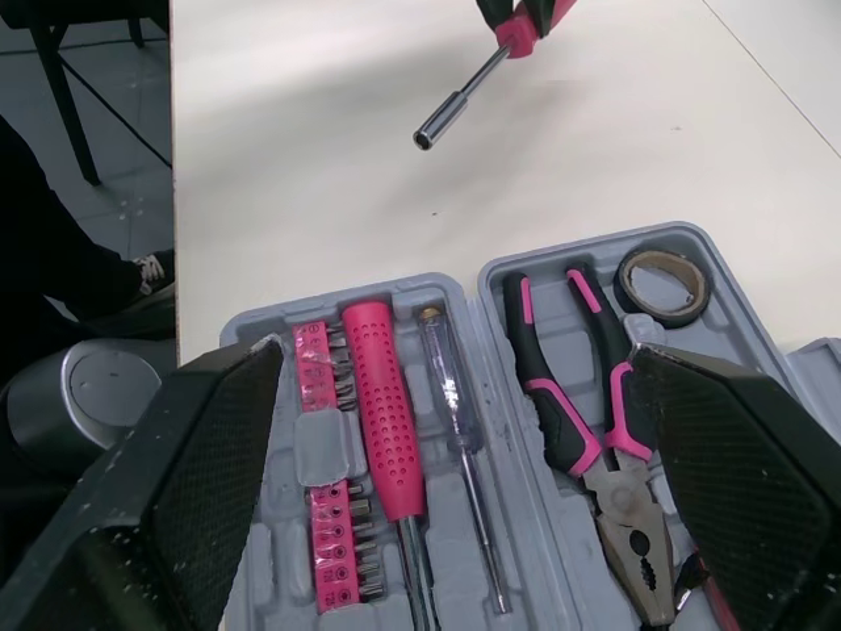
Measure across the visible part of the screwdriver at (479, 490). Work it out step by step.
True span ≈ 12.5 cm
Endpoints: (430, 308), (509, 600)
Span in pixels = √((509 − 430)² + (600 − 308)²) = 302 px
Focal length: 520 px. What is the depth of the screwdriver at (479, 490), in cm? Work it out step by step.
Distance = focal length × true span ÷ span in pixels = 520 × 12.5 ÷ 302 = 21.5 cm
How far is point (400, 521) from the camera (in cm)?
20.2
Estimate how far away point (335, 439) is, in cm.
21.6
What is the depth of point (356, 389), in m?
0.234
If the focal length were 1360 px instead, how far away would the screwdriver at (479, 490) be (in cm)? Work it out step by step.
Distance = focal length × true span ÷ span in pixels = 1360 × 12.5 ÷ 302 = 56.3 cm
